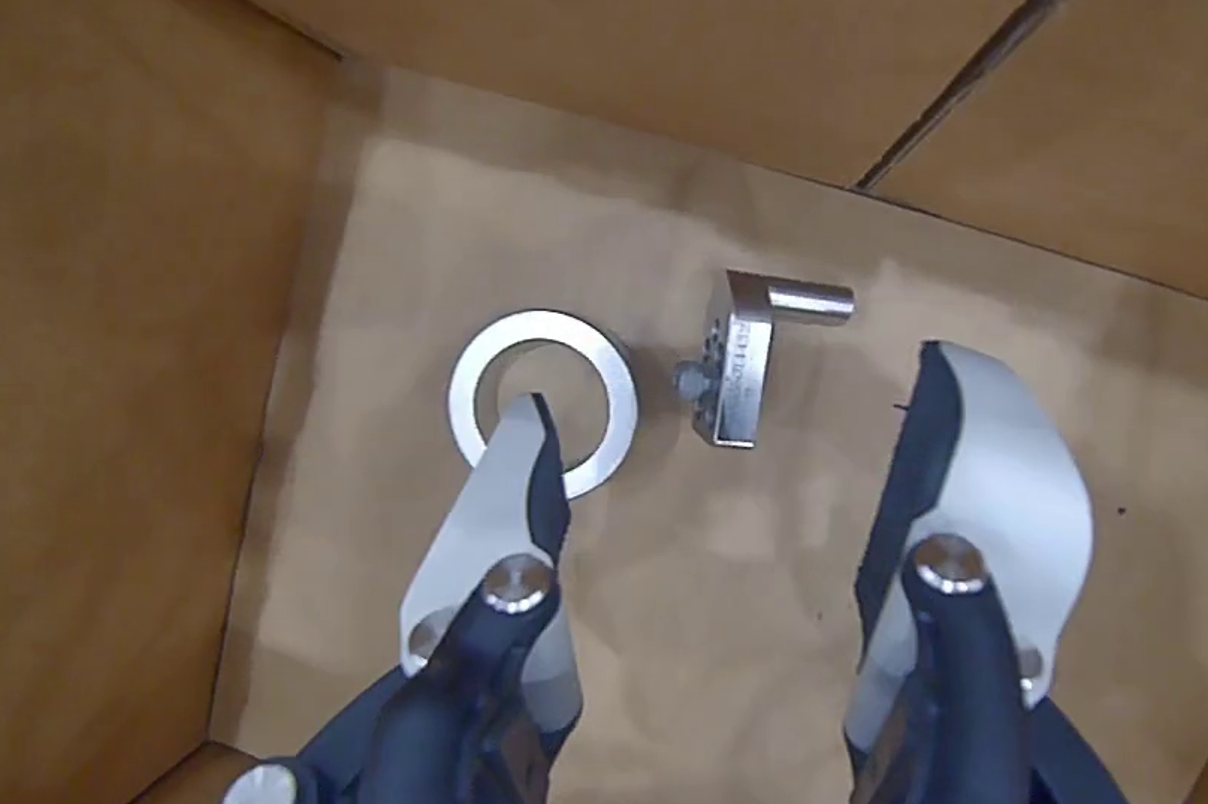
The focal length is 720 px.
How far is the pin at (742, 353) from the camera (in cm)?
18.1
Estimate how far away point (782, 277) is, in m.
0.188
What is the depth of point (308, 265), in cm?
19.9
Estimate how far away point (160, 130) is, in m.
0.145
